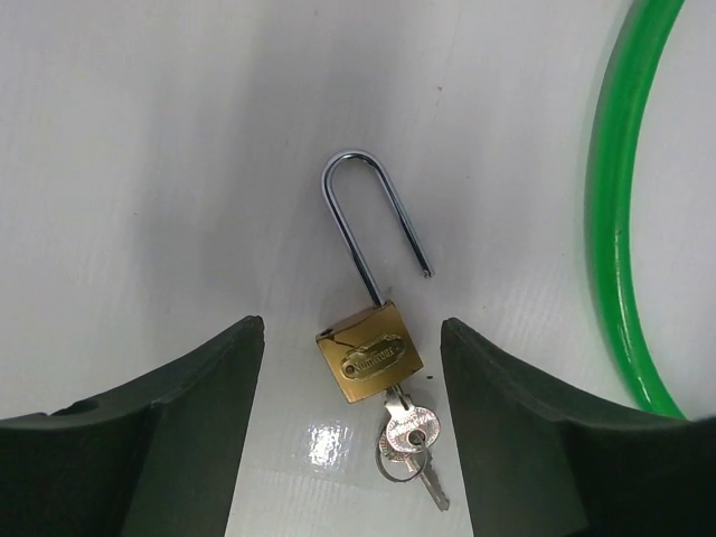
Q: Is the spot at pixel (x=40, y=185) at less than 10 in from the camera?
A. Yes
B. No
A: A. Yes
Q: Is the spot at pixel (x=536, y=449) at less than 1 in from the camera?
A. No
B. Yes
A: A. No
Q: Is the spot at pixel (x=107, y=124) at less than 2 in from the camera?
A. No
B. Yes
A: A. No
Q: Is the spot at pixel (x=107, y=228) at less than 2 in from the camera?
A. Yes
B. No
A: B. No
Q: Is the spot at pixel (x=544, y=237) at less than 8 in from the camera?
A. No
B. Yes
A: B. Yes
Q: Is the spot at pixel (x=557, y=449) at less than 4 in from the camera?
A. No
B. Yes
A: B. Yes
